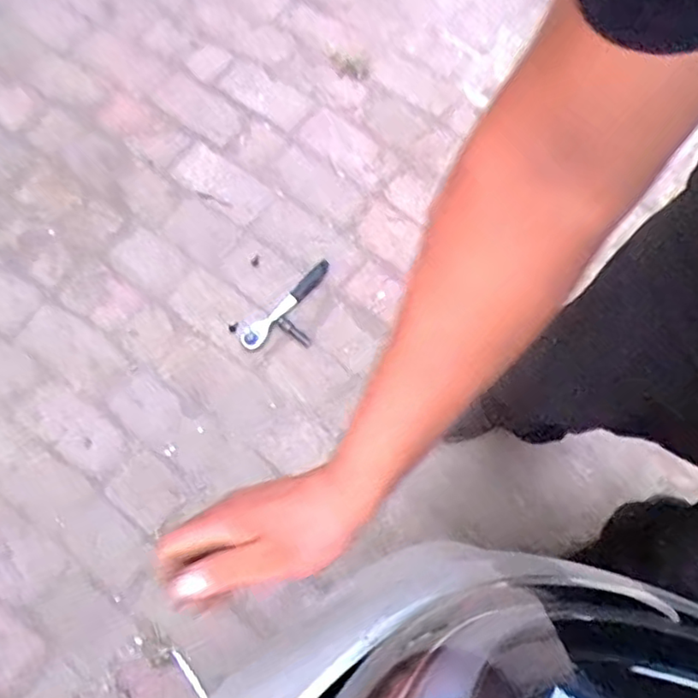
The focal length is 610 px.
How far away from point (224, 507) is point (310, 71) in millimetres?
1309

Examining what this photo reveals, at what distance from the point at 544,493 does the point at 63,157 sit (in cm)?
117.3

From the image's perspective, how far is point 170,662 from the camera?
1004 mm

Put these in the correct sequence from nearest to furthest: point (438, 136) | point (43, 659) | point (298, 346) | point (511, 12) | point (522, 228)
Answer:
point (522, 228) → point (43, 659) → point (298, 346) → point (438, 136) → point (511, 12)

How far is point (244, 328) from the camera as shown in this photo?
1.221 m

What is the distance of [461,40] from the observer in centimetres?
161.4

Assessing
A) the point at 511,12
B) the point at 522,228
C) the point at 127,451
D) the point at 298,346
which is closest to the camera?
the point at 522,228

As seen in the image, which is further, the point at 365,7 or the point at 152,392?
the point at 365,7

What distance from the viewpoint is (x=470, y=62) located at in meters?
1.606

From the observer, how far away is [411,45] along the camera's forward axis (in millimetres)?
1564

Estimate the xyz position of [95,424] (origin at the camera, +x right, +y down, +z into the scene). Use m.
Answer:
(-0.470, 0.140, 1.139)

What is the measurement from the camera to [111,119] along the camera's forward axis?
4.219ft

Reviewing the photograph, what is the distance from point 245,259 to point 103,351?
1.106 feet

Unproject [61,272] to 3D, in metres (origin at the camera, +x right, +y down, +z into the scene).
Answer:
(-0.567, -0.151, 1.211)

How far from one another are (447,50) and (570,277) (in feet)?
4.725

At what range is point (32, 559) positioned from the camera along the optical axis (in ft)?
3.444

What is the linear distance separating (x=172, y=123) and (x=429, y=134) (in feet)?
1.987

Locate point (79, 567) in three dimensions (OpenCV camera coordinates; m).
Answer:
(-0.462, 0.374, 1.053)

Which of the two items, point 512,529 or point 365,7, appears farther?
point 365,7

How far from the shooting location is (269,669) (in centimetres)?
105.3

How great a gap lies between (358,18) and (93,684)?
156.7 cm

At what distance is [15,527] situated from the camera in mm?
1067

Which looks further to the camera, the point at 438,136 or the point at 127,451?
the point at 438,136
